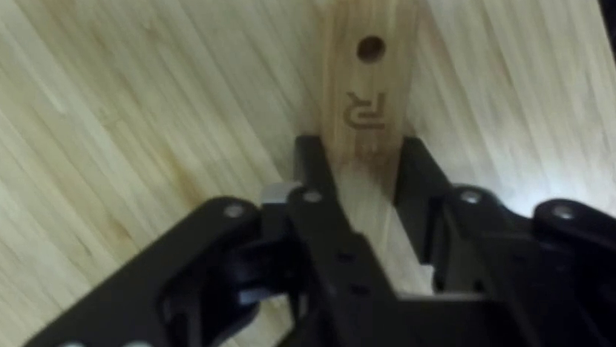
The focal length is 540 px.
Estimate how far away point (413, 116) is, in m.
0.163
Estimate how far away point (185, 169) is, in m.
0.172
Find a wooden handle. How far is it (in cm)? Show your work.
Location: (369, 32)
Edges: (323, 79), (408, 90)
Apparent span = √((408 − 323)² + (90 − 79)²) = 86 px
Physical span ≈ 2.4 cm
Depth = focal length × physical span ÷ apparent span = 540 × 2.4 ÷ 86 = 15.1 cm
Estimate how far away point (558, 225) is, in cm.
11.8
